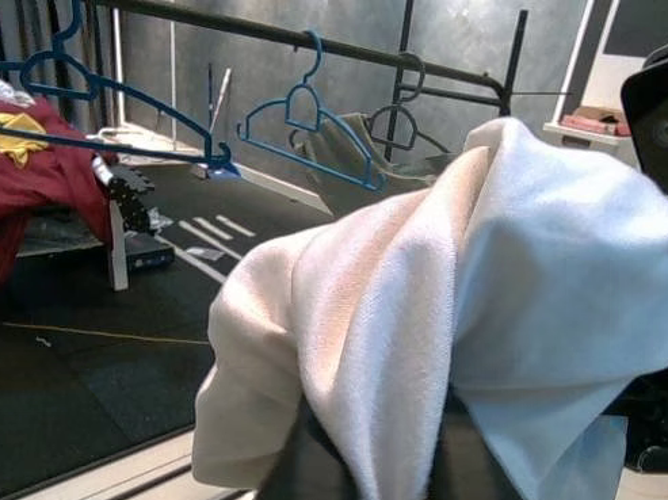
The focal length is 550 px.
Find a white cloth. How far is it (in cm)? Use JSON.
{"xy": [539, 278], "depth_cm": 8.4}
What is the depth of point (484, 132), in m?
0.110
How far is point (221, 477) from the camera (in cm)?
14.6
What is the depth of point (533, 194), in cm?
8.6
